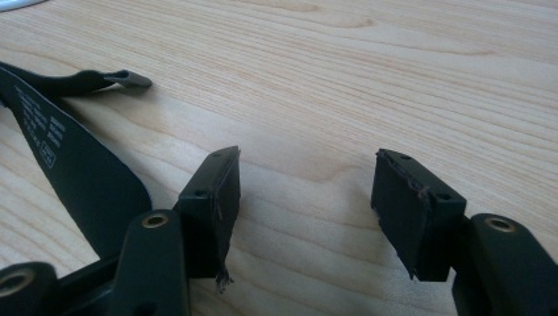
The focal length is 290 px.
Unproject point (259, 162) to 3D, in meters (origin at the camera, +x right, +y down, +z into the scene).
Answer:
(-0.007, 0.002, 0.119)

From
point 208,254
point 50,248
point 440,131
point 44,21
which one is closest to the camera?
point 208,254

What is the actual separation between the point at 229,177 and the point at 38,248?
0.08m

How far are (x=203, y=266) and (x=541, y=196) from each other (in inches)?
5.12

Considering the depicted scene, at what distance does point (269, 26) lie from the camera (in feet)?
0.53

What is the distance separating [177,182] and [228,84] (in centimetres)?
5.5

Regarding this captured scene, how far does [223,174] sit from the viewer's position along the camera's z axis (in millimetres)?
77

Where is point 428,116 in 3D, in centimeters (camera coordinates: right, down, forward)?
(6.9, -2.0, 13.1)

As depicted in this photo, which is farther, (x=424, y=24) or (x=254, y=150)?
(x=424, y=24)

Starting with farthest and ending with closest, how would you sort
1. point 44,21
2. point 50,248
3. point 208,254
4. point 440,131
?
point 44,21 → point 440,131 → point 50,248 → point 208,254

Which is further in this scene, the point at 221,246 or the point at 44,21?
the point at 44,21

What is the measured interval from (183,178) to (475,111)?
0.14 metres

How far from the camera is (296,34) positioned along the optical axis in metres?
0.16

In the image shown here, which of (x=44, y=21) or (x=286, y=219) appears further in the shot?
(x=44, y=21)

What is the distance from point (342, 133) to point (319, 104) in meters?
0.02

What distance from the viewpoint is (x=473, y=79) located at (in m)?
0.14

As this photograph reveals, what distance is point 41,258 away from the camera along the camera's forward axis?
9.8 centimetres

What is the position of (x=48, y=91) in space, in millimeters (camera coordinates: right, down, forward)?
(-103, -30, 127)

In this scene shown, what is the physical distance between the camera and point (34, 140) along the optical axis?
4.54 inches

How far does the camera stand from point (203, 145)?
0.12 m

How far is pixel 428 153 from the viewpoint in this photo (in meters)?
0.12

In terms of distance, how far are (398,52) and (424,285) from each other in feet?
0.38

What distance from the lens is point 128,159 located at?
0.12 metres
